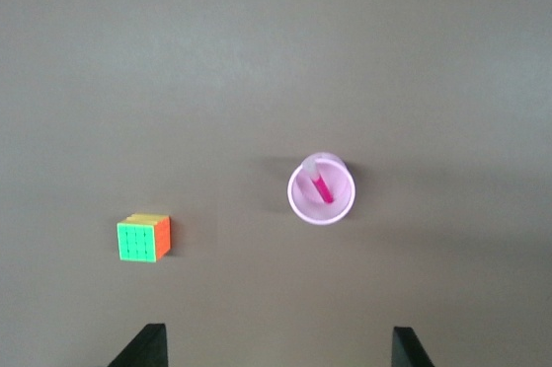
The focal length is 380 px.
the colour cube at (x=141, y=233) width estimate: 8.0 centimetres
